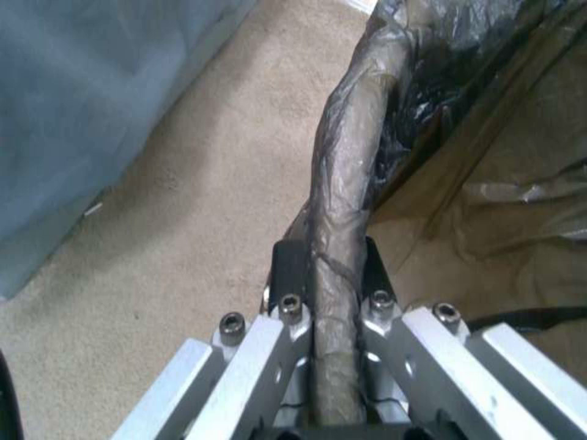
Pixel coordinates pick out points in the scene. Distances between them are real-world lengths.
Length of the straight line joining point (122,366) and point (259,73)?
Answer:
approx. 398 mm
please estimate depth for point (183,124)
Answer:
approx. 439 mm
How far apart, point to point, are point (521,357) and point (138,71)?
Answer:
approx. 299 mm
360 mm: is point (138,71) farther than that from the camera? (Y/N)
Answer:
N
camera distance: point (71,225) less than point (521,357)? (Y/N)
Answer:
N
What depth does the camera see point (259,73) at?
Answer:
approx. 523 mm
